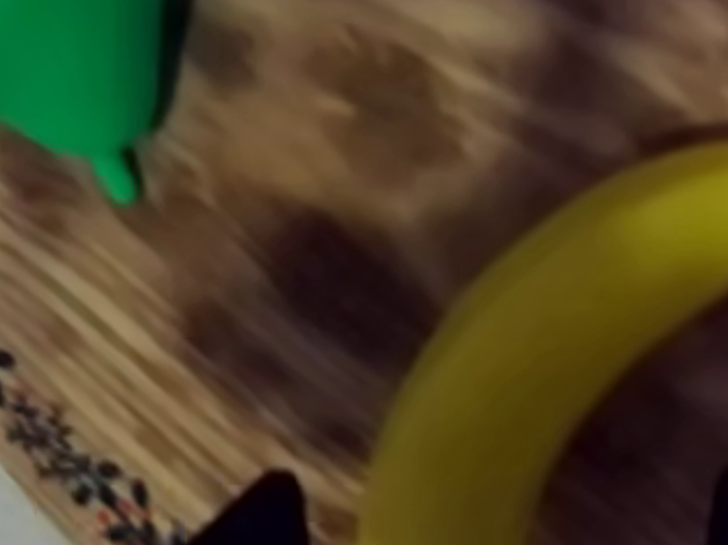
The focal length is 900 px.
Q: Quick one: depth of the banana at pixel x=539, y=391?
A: 14.4 cm
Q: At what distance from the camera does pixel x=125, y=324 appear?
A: 21.0 cm
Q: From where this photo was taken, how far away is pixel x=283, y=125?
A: 18.7 cm
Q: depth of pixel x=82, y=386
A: 21.5 cm
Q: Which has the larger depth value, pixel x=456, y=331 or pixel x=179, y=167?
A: pixel x=179, y=167
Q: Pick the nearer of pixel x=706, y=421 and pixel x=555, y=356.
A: pixel x=555, y=356
